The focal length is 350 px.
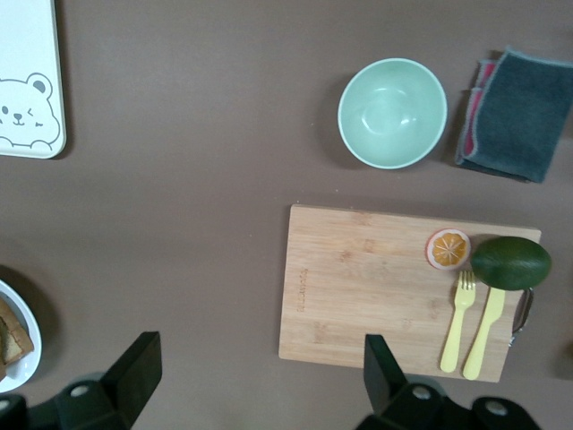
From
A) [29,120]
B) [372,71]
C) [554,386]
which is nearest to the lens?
[372,71]

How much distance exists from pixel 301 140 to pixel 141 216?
0.835ft

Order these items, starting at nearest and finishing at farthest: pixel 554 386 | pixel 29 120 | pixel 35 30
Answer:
pixel 35 30 < pixel 29 120 < pixel 554 386

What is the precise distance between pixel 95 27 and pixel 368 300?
0.513 m

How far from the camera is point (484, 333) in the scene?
0.484m

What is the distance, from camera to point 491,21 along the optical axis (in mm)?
405

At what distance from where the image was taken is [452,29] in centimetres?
41.0

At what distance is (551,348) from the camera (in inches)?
19.73

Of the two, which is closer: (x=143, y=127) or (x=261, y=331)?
(x=143, y=127)

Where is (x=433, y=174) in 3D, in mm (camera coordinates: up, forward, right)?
(56, 454, 191)

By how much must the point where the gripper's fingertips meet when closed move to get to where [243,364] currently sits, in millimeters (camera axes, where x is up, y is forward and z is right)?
(-175, 384, -60)

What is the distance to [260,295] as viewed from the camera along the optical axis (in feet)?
1.691

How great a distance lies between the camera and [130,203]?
0.496m

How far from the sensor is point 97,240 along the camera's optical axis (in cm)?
51.4

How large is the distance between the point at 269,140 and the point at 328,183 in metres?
0.097

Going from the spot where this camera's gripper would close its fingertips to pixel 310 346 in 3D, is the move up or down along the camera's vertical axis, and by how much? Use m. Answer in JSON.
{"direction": "down", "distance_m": 0.134}

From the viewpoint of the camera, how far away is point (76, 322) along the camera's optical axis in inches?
21.80

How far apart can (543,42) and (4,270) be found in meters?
0.813

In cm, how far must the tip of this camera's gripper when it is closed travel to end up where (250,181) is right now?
33.1

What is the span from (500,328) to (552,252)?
0.126 metres

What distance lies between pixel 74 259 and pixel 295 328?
0.352 meters

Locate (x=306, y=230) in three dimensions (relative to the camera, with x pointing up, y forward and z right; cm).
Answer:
(-1.9, 47.1, 2.4)

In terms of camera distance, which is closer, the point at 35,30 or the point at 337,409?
the point at 35,30

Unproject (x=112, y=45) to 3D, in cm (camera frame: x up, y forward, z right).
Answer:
(22.1, 44.4, -22.8)

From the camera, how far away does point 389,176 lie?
0.458 meters

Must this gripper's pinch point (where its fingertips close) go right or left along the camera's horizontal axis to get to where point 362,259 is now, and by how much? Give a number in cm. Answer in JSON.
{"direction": "right", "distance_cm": 11.1}
